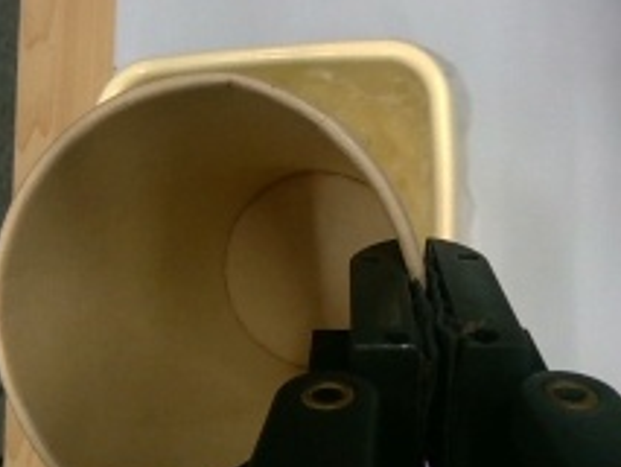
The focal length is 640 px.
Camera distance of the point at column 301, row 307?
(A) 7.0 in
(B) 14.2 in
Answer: A
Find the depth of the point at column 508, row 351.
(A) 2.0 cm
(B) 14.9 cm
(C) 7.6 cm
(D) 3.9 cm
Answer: C
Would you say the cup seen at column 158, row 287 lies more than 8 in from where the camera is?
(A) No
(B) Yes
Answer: A
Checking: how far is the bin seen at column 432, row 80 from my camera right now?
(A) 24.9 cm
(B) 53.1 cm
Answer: A
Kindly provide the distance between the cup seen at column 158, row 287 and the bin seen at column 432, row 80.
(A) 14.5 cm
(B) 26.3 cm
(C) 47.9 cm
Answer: A
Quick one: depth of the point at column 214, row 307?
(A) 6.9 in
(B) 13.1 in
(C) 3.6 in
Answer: A
